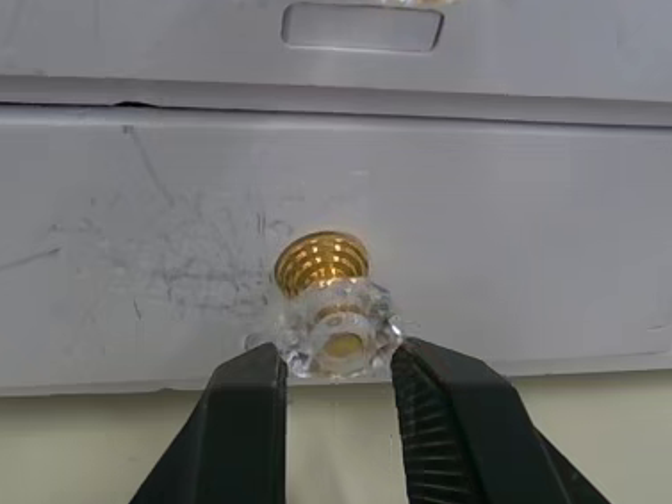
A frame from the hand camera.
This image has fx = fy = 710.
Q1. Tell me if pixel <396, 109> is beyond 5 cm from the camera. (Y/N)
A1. Y

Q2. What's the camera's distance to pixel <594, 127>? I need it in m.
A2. 0.099

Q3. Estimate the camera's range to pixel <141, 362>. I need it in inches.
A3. 4.2

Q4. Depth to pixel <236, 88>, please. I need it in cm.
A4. 8.4

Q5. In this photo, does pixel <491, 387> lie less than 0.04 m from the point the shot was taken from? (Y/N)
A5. N

